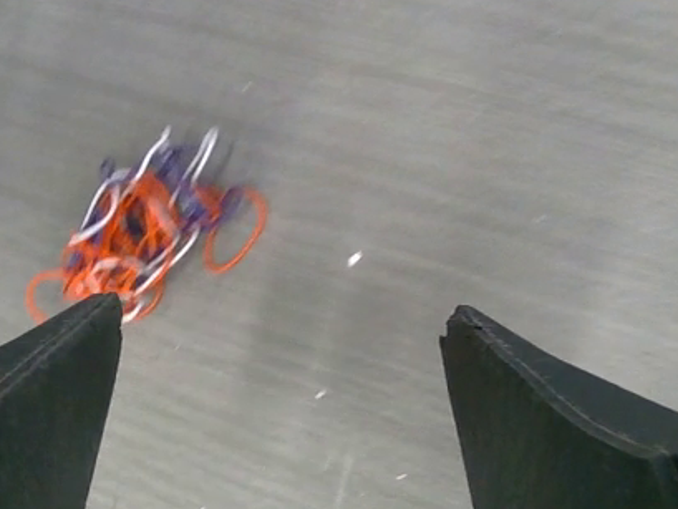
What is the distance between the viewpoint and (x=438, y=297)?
0.286m

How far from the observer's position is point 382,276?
11.37 inches

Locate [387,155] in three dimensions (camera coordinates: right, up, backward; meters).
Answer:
(0.021, 0.044, -0.291)

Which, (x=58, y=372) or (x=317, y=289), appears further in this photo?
(x=317, y=289)

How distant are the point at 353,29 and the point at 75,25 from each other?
0.140 metres

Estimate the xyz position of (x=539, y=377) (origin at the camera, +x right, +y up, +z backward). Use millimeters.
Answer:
(30, -19, -101)

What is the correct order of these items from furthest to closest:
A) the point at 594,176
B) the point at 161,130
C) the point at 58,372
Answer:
the point at 161,130 → the point at 594,176 → the point at 58,372

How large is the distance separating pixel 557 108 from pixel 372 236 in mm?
96

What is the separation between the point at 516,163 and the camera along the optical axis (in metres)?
0.285

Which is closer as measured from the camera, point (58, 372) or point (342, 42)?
point (58, 372)

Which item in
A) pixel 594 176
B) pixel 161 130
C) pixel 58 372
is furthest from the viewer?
pixel 161 130

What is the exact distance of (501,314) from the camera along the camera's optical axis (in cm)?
28.2

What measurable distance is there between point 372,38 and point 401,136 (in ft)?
0.156

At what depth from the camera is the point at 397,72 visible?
0.293 meters

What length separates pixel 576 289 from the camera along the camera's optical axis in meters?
0.280

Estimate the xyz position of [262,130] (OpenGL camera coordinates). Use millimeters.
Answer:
(-36, 58, -298)

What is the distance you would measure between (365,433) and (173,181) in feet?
0.463

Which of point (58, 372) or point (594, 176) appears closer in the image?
point (58, 372)

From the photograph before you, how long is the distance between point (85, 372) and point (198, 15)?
232 mm

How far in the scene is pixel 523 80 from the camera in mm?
286

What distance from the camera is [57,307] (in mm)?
305

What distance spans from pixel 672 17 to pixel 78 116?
272 mm

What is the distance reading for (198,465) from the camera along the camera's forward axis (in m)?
0.293
